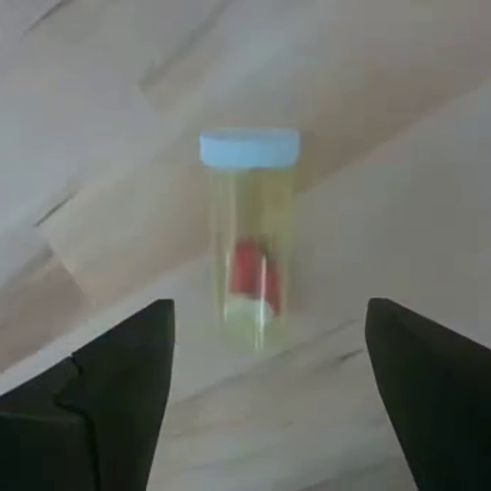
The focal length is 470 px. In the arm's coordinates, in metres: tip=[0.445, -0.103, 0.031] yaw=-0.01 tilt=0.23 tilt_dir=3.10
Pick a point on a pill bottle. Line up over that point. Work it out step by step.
Pill bottle: at (252, 241)
Spot straight below the gripper: (290, 253)
Offset right in the picture ≈ -0.012 m
Offset up in the picture ≈ 0.003 m
Picture right, in the arm's axes = (cos(yaw), sin(yaw)) = (cos(-0.01), sin(-0.01)) = (1.000, -0.010)
Picture up, in the arm's axes = (-sin(yaw), cos(yaw)) = (0.010, 1.000)
Move = offset right * picture right + offset up * picture up = -0.012 * (1.000, -0.010) + 0.003 * (0.010, 1.000) = (-0.012, 0.003) m
Goal = tip + move = (0.445, -0.103) + (-0.012, 0.003) = (0.433, -0.100) m
Length of the move = sqrt((-0.012)^2 + 0.003^2) = 0.012 m
Lined up to begin with (within 0.02 m)? 0.012 < 0.02, so yes
